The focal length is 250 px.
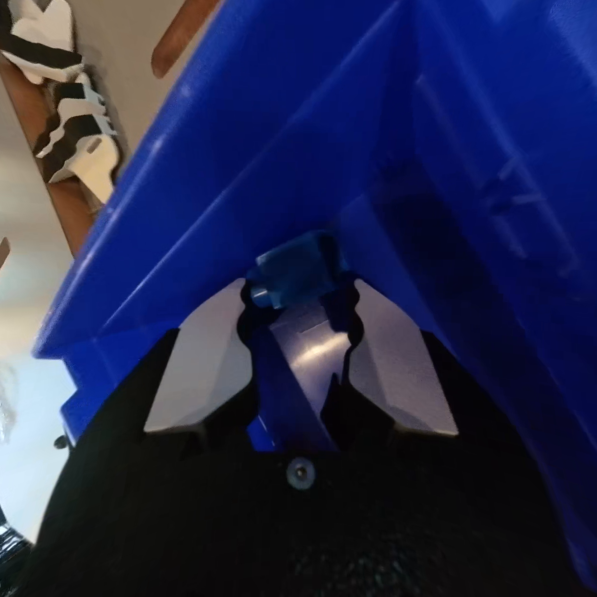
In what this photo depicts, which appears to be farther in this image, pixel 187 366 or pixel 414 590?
pixel 187 366

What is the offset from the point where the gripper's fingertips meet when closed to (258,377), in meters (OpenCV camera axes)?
(-0.031, 0.071, 0.050)

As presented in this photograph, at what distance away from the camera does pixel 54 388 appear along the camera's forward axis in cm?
36.0

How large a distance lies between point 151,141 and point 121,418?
6.8 cm

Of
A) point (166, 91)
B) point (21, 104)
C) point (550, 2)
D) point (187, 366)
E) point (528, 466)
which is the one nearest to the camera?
point (550, 2)

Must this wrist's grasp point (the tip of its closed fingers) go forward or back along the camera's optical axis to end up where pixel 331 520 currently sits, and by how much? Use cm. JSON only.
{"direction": "back", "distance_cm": 10.0}

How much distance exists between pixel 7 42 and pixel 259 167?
0.317 meters

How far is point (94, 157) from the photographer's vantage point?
22.3 centimetres

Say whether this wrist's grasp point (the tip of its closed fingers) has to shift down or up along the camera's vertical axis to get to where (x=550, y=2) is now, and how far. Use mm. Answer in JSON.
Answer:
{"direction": "up", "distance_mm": 24}

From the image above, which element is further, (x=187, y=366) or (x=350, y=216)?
(x=350, y=216)

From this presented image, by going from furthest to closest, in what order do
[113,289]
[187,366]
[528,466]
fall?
[113,289], [187,366], [528,466]

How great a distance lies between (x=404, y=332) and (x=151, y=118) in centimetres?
24.5

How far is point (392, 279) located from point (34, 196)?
0.357 meters

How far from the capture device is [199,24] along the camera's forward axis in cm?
16.2

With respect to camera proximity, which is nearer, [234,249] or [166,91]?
[234,249]

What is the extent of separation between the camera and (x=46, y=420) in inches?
16.35

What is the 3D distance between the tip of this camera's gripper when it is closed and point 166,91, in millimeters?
180

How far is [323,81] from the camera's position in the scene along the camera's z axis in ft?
0.202

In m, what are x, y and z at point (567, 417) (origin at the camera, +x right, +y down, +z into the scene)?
(0.121, 0.053, 0.112)

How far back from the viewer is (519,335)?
0.115 metres

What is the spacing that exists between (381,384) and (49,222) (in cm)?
34.6

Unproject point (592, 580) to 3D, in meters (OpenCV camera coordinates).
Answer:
(0.142, 0.136, 0.121)

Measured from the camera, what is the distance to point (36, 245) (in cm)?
28.1

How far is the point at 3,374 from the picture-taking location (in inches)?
18.94

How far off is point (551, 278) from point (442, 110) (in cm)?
5.2

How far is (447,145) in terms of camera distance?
76mm

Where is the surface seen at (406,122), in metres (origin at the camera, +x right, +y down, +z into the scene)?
(0.039, -0.064, 0.090)
